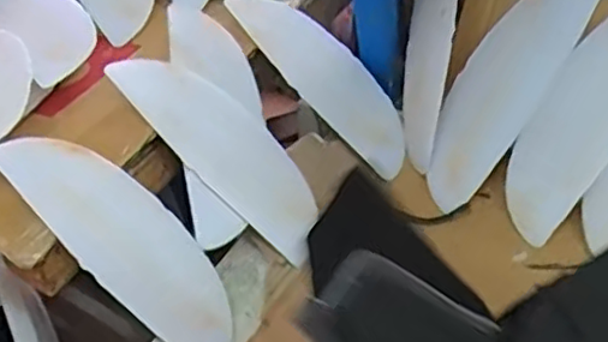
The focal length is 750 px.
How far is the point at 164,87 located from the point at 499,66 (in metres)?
0.25

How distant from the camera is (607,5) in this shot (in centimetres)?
52.4

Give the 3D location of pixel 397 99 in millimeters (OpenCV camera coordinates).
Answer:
(77, -59, 616)

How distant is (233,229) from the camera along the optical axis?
1.728 feet

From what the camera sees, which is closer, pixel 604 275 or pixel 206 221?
pixel 604 275

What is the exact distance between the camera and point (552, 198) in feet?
1.67

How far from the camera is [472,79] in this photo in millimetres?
557

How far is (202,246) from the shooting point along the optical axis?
512 millimetres

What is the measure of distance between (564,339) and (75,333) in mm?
1092

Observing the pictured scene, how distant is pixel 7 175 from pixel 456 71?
12.87 inches

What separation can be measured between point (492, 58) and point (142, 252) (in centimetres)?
28.7

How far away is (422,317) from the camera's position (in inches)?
9.96

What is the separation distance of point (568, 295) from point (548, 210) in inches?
8.52

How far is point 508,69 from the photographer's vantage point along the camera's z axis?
547mm

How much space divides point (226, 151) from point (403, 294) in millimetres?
322

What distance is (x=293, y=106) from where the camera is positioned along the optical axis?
614mm

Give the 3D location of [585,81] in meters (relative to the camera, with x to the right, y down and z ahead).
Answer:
(0.197, -0.063, 0.518)

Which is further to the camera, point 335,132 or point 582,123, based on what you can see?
point 335,132

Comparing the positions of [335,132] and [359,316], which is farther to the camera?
[335,132]

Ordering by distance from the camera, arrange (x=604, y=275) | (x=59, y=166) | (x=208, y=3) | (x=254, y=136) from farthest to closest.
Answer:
(x=208, y=3) → (x=254, y=136) → (x=59, y=166) → (x=604, y=275)

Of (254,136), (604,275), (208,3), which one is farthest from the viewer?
(208,3)

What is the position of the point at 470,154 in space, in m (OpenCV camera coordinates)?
(0.121, -0.012, 0.541)

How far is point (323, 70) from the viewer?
61.2 cm
